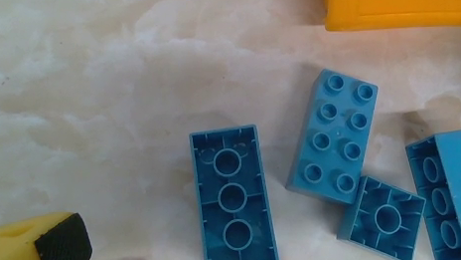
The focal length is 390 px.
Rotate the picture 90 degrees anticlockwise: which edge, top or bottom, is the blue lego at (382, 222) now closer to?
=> top
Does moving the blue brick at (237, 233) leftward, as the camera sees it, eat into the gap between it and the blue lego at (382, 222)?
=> no
